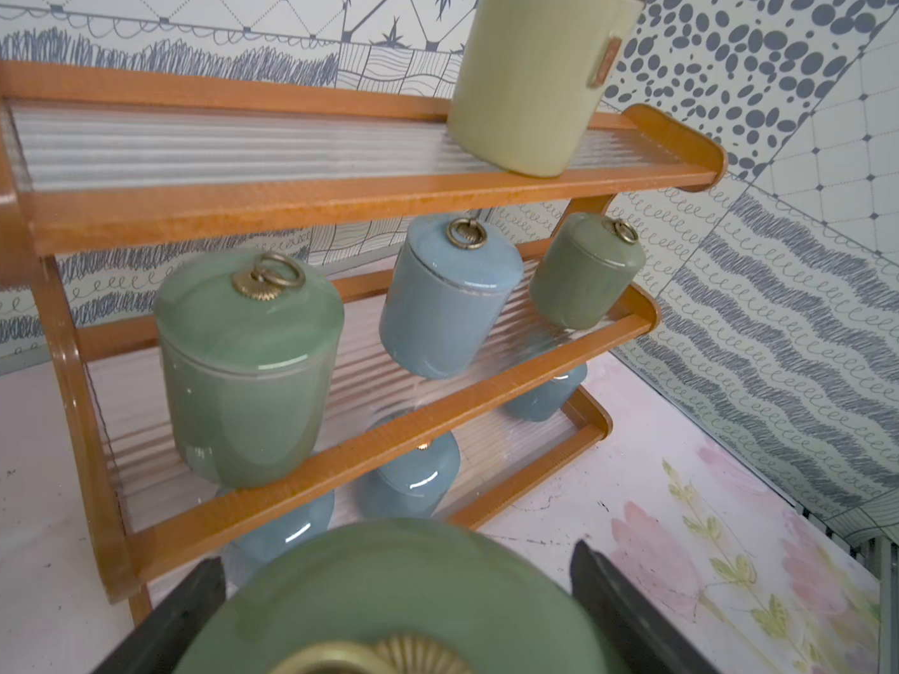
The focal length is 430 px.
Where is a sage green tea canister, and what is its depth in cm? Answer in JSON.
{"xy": [249, 313], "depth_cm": 17.3}
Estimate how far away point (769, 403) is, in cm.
61.0
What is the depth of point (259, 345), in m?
0.17
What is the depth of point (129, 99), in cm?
17.5
